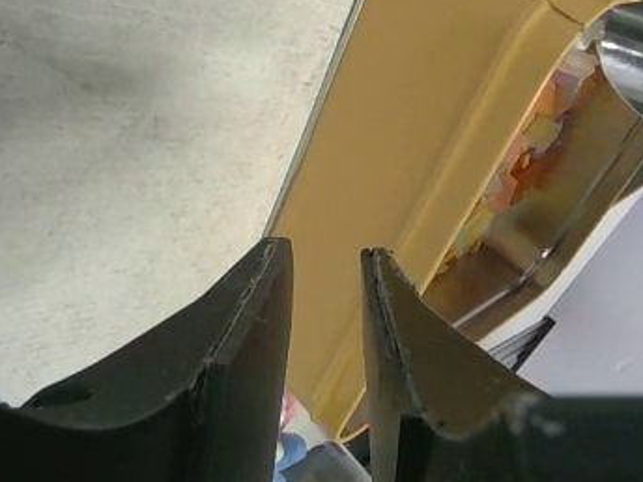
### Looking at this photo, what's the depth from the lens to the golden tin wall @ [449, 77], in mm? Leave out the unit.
184

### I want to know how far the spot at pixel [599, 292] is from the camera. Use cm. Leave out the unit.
91.1

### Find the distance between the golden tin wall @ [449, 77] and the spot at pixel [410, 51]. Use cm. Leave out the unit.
1.4

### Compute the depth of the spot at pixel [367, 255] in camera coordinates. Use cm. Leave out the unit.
13.3

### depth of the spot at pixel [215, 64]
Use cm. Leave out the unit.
17.3

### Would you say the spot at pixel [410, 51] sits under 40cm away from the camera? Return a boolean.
true

